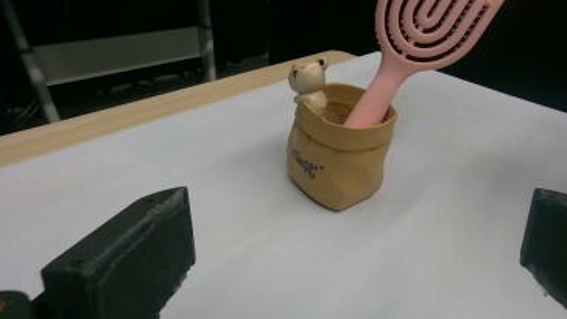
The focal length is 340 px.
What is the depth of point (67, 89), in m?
1.64
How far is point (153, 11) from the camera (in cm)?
154.9
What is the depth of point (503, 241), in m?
0.27
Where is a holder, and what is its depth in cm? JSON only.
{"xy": [340, 154], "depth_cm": 24.0}
